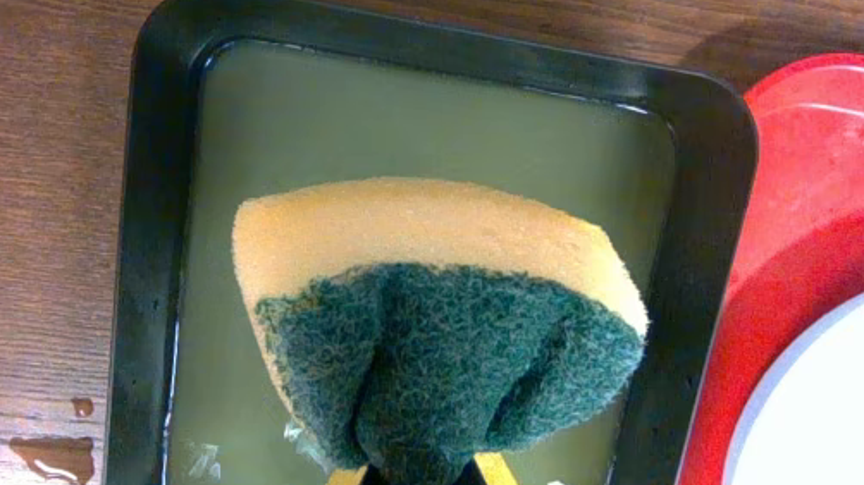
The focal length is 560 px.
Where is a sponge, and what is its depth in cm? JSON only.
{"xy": [444, 298], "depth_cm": 6.7}
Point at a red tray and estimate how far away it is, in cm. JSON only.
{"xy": [861, 219], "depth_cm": 21.9}
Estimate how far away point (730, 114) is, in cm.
17.3
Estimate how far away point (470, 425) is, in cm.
7.6
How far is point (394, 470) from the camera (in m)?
0.078
